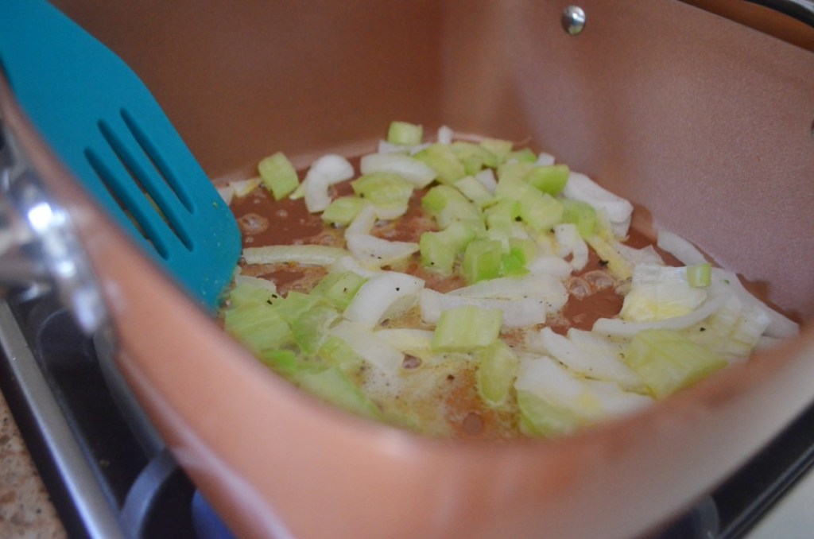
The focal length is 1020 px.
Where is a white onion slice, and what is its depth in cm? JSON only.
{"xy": [383, 298], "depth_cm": 27.6}
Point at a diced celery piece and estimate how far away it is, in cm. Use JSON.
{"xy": [669, 361], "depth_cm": 25.2}
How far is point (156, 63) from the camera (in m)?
0.296
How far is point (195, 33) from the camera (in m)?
0.299
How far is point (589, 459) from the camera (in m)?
0.165
